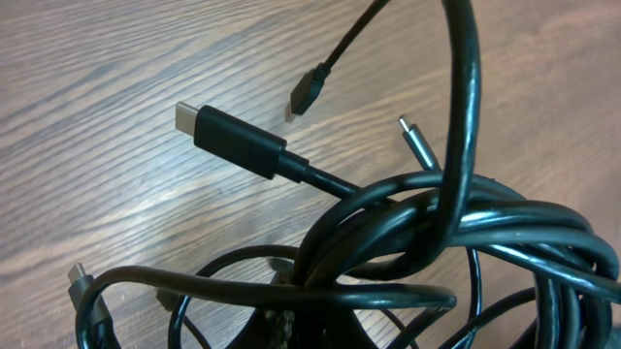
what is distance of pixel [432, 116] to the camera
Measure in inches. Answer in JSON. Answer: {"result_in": 14.5}
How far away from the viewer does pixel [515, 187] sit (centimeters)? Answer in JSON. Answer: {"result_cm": 40.0}
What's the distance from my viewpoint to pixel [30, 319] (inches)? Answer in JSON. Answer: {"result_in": 9.6}
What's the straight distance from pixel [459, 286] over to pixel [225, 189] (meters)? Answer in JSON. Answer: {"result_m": 0.286}
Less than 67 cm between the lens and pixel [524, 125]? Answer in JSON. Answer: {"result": true}
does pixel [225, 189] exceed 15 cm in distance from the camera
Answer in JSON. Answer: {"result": true}
